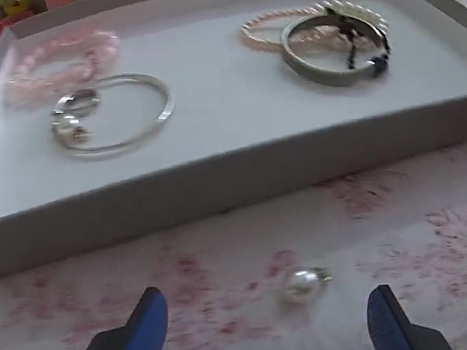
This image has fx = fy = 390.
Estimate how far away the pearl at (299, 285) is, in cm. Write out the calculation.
Physical size ≈ 1.5 cm
Edge pixels: (283, 285), (325, 285)
Size in the image = 325 − 283 = 42 px
Depth = focal length × physical size ÷ size in the image = 390 × 1.5 ÷ 42 = 13.9 cm
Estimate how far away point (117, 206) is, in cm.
13.5
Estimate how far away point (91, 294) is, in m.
0.138
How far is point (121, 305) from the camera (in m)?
0.135
